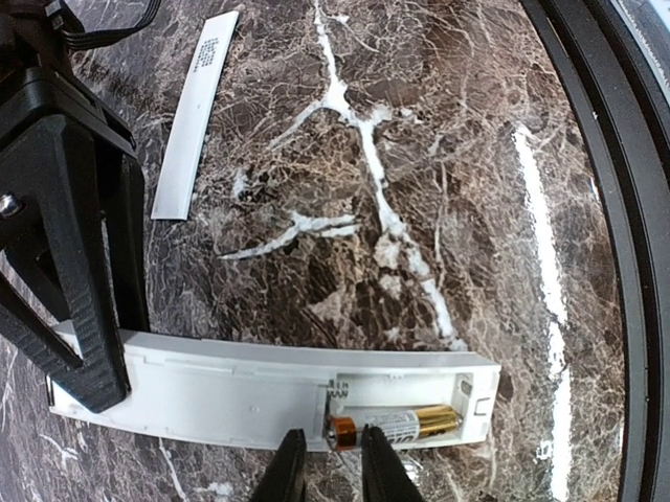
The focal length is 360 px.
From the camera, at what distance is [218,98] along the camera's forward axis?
198 mm

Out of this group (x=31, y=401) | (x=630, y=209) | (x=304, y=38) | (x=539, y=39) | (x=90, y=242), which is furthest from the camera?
(x=31, y=401)

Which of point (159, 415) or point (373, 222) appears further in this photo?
point (373, 222)

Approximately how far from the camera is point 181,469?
0.167 metres

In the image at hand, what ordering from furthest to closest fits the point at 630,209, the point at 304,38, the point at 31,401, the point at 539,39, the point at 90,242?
the point at 31,401 > the point at 304,38 > the point at 539,39 > the point at 630,209 > the point at 90,242

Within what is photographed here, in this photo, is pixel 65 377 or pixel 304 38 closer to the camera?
pixel 65 377

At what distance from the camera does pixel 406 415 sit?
101 millimetres

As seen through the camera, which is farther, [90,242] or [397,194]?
[397,194]

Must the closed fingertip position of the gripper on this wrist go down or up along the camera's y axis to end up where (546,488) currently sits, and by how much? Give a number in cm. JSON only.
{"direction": "down", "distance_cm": 4.5}

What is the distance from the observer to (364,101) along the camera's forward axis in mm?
164

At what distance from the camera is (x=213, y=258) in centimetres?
17.9

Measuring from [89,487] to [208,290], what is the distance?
0.204m

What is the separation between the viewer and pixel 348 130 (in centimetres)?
16.5

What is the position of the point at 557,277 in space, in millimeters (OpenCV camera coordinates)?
(92, 10, 123)

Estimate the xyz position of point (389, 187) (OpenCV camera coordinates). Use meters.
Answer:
(0.028, -0.028, 0.153)

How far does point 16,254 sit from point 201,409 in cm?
9.3

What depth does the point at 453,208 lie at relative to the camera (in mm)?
142

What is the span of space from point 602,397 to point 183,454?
0.208 metres

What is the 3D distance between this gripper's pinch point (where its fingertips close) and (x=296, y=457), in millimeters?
22

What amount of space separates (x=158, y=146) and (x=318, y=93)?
0.112 meters

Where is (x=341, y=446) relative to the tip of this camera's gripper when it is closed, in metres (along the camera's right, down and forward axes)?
(0.002, 0.002, 0.001)

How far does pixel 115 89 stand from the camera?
24.7 cm

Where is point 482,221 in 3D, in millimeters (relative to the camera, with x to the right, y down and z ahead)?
(64, -13, 138)

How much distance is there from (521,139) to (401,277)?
8.1cm

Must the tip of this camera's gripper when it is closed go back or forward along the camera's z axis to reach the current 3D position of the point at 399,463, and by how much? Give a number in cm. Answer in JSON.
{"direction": "back", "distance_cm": 2.2}

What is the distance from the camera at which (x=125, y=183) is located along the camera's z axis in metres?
0.111
